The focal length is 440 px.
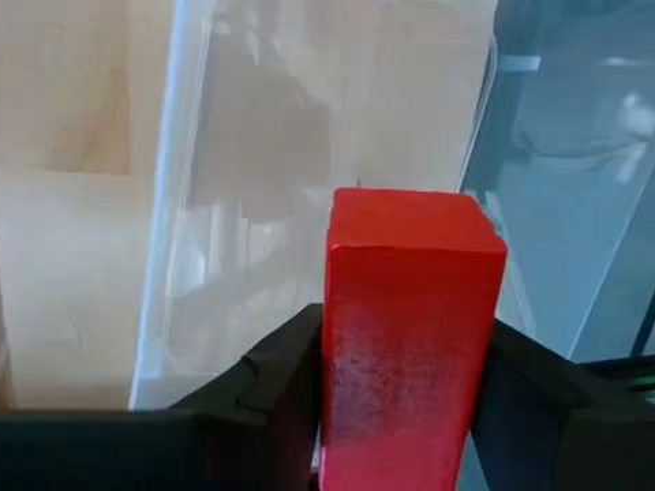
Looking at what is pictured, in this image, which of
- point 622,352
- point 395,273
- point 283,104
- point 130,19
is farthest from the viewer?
point 622,352

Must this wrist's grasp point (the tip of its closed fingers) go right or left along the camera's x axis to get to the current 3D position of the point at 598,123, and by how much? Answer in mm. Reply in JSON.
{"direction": "right", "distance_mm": 80}

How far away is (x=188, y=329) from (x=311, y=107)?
106mm

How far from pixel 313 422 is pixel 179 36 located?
135 mm

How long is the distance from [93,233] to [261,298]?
7.0 cm

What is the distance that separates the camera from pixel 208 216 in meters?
0.18

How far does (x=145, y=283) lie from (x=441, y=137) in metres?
0.14

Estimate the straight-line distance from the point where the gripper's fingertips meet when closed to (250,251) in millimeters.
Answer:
95

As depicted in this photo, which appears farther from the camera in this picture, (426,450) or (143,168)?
(143,168)

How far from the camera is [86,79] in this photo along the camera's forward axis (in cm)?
15.2

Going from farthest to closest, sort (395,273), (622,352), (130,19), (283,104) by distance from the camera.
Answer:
(622,352) → (283,104) → (130,19) → (395,273)

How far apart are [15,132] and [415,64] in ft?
0.48

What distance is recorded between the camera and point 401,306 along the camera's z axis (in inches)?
2.94

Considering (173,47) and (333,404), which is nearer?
(333,404)

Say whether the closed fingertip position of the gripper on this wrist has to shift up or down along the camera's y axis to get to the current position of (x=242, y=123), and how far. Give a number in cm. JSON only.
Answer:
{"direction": "up", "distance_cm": 6.6}

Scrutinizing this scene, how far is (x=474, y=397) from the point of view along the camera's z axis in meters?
0.08

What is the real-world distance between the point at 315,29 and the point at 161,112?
0.209 feet

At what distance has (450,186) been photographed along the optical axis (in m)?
0.20

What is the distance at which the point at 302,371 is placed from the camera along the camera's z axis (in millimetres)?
73

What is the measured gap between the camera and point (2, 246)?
163 millimetres

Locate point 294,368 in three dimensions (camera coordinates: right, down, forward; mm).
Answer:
(-5, 20, 71)

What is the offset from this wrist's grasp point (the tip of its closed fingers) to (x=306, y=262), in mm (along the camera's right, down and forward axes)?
(-26, -13, 87)

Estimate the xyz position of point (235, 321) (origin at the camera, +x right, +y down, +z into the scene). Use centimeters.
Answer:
(-4.0, 3.3, 19.7)

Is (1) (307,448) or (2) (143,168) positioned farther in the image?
(2) (143,168)

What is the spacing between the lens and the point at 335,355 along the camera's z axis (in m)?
0.08

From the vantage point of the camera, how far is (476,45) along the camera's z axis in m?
0.18

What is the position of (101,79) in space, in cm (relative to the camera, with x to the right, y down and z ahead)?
(-7.5, -5.6, 15.3)
